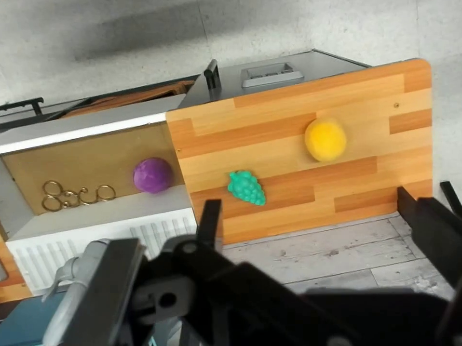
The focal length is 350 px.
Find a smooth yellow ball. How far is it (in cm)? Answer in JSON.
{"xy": [324, 136], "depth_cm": 50.8}
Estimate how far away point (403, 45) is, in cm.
104.4
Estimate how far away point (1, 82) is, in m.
1.034
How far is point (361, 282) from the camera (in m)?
0.484
